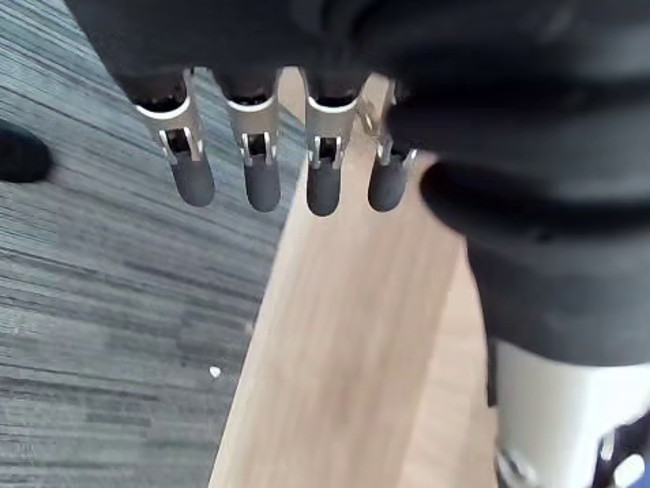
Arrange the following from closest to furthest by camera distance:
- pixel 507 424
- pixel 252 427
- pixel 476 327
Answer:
pixel 507 424, pixel 252 427, pixel 476 327

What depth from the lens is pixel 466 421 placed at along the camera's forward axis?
2.279 ft

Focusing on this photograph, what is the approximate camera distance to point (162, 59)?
0.230ft

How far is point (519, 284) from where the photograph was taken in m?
0.052

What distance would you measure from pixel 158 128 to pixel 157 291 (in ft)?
1.668

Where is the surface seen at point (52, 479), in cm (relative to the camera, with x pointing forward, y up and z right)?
(50.0, -30.7, -35.7)

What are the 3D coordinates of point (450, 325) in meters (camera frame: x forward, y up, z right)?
(0.783, -0.155, 0.238)

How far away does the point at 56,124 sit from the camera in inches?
20.27

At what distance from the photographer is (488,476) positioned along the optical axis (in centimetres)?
63.8

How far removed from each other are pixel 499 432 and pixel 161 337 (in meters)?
0.587

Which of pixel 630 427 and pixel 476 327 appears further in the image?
pixel 476 327

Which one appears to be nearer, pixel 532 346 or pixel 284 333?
pixel 532 346

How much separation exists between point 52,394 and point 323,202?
528mm

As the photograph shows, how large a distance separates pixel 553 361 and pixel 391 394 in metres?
0.733

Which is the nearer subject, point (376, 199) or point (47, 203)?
point (376, 199)

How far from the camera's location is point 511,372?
58mm

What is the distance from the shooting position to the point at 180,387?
594 millimetres

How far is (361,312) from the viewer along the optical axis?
0.694m

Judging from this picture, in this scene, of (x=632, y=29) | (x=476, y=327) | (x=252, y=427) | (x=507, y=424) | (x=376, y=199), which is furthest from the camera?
(x=476, y=327)

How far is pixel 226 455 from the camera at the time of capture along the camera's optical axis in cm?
60.0

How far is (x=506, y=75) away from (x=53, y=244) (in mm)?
587

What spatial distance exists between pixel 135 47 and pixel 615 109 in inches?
2.62

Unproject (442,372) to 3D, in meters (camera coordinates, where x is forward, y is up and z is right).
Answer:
(0.762, -0.242, 0.219)
